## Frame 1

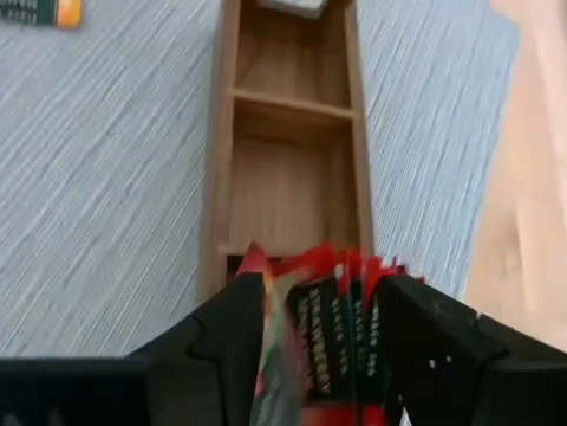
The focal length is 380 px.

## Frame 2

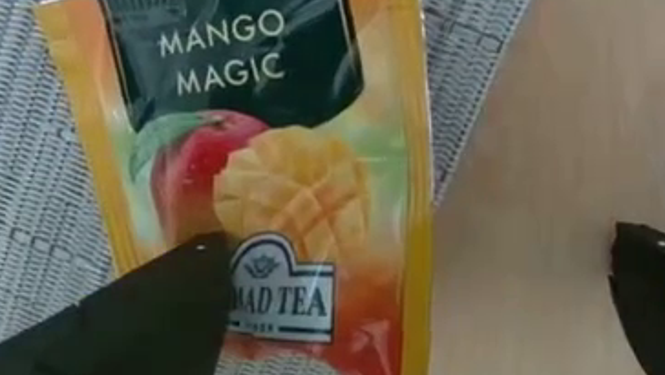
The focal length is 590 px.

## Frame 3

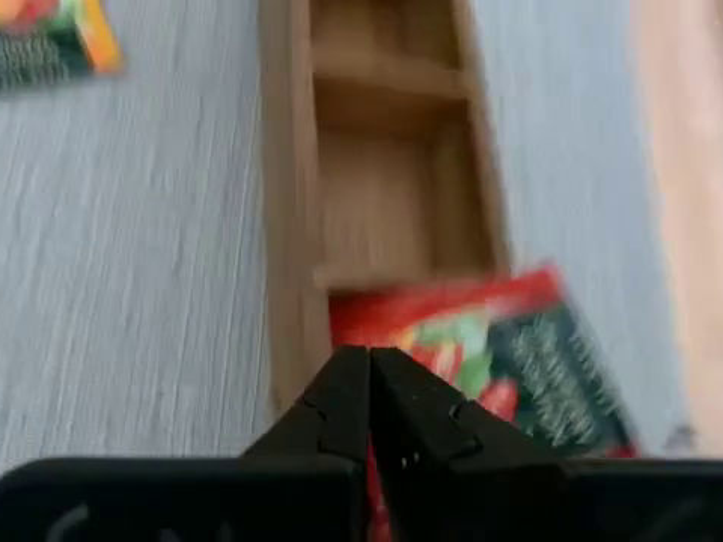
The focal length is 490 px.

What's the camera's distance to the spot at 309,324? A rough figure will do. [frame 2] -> roughly 10 cm
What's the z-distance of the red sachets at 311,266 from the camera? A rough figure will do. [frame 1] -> roughly 14 cm
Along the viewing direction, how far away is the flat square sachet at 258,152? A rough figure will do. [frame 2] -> roughly 9 cm
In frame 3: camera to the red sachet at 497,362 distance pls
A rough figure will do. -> roughly 14 cm
